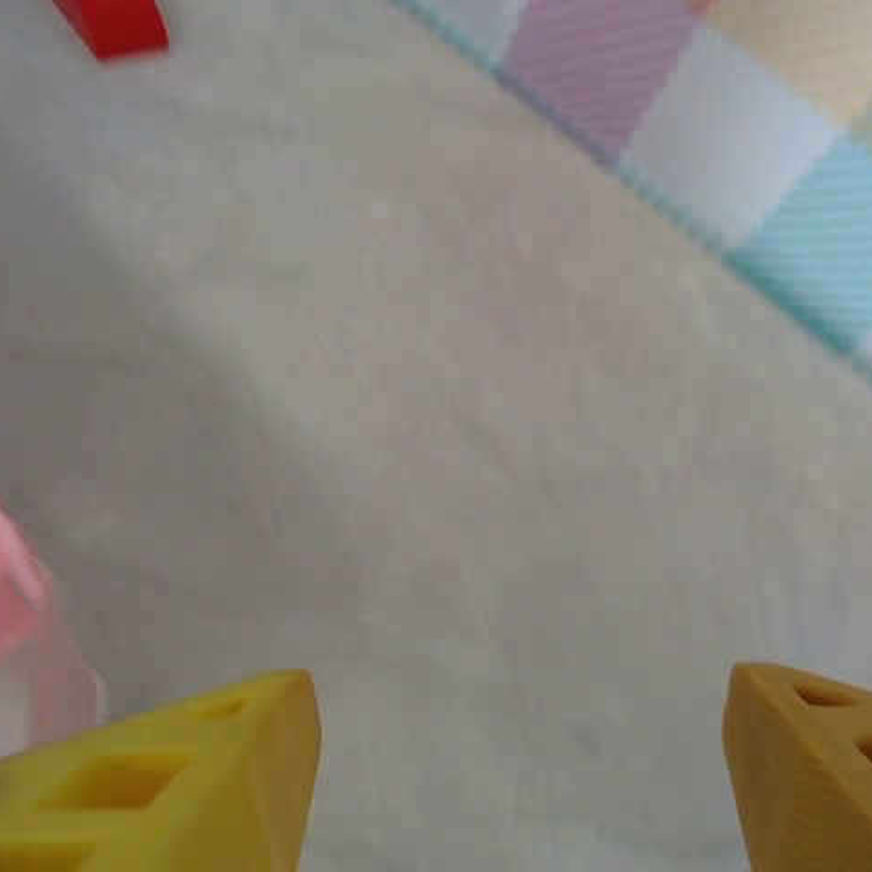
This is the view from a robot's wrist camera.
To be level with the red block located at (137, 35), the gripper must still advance 291 millimeters.
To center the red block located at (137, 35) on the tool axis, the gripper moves 168 millimeters to the left and 94 millimeters up.
